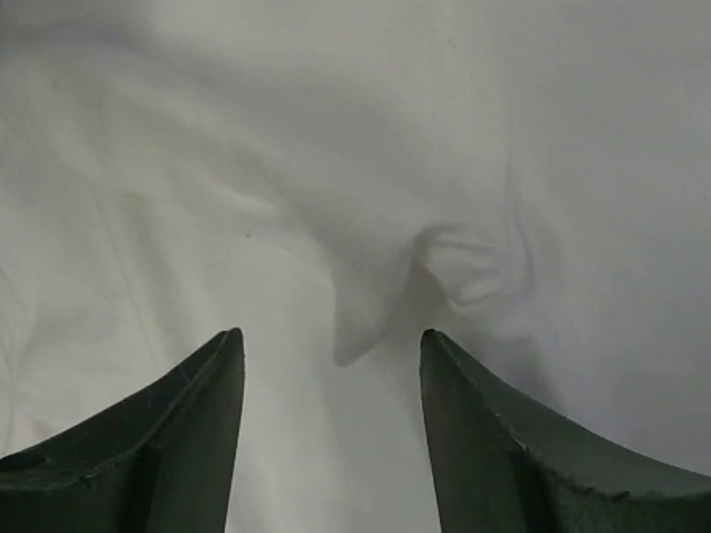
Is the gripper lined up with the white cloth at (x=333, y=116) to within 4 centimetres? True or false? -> true
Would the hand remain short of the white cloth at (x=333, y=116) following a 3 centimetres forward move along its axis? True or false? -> true
